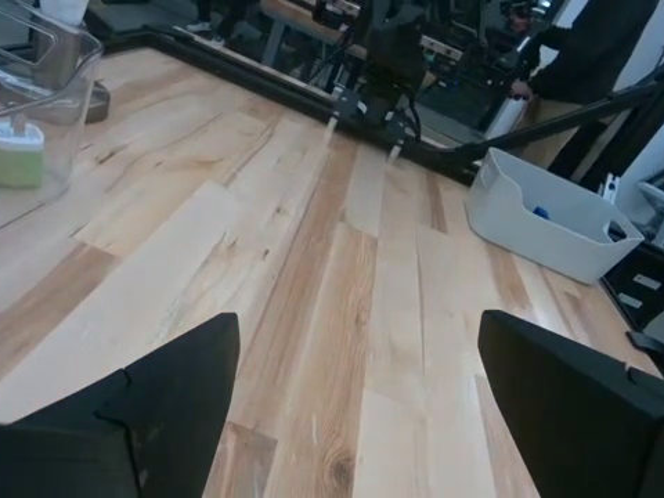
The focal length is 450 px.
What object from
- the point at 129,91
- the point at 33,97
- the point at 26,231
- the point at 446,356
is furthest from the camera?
the point at 129,91

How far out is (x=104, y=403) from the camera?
0.061 m

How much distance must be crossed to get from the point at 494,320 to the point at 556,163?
73.3cm

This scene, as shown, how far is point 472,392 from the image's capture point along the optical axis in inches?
13.05

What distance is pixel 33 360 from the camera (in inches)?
8.77

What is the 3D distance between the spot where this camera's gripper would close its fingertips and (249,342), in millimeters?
194

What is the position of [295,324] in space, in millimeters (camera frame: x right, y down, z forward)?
(-26, 54, 319)

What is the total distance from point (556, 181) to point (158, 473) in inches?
27.84

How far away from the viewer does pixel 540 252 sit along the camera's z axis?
57.6 cm

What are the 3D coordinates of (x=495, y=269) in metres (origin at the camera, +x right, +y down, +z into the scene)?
(0.192, 0.024, 0.526)

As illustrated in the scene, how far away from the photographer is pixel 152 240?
33.2 centimetres

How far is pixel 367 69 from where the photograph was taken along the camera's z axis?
0.695 meters

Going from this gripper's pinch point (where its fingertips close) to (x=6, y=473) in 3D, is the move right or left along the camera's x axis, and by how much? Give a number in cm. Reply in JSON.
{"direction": "left", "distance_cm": 3.6}

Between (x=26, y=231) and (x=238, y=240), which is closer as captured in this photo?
(x=26, y=231)

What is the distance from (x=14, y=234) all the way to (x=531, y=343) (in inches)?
12.41

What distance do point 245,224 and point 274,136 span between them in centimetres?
24.2

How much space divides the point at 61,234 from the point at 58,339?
94 mm

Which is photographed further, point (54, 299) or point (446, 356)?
point (446, 356)

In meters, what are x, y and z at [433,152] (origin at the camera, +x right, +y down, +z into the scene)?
(0.166, -0.157, 0.737)

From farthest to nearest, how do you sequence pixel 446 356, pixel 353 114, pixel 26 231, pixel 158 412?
pixel 353 114 > pixel 446 356 > pixel 26 231 > pixel 158 412

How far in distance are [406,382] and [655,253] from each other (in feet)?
2.260

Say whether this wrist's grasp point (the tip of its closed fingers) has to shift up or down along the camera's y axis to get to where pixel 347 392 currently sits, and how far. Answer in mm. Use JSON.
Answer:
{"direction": "down", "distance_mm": 71}

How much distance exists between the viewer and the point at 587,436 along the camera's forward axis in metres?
0.071

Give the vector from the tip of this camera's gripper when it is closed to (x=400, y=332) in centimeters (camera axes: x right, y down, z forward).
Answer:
(4.6, 4.7, 24.8)

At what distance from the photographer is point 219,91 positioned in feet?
2.160

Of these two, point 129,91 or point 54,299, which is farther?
point 129,91

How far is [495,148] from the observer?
654 mm
